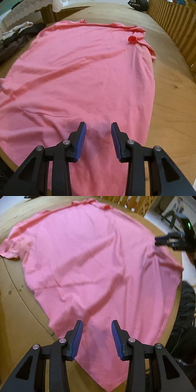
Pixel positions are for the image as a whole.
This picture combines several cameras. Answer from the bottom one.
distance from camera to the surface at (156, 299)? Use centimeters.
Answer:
~19.2 cm
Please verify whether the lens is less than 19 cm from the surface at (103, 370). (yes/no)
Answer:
yes
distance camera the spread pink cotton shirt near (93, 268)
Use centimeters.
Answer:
~18.0 cm
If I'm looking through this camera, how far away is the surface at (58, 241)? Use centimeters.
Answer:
~18.7 cm
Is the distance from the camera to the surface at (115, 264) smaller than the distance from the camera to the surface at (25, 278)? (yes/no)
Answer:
no
